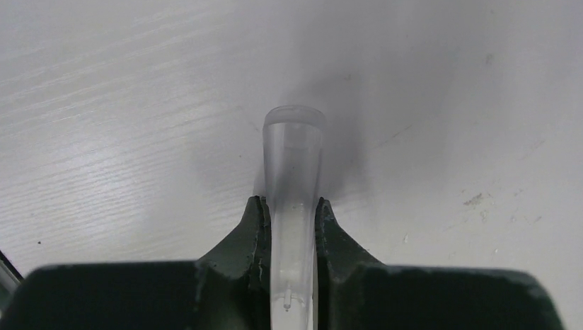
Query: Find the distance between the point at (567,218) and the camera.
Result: approx. 15.7 centimeters
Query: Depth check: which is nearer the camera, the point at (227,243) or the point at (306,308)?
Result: the point at (227,243)
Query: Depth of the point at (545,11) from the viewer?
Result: approx. 11.9 centimeters
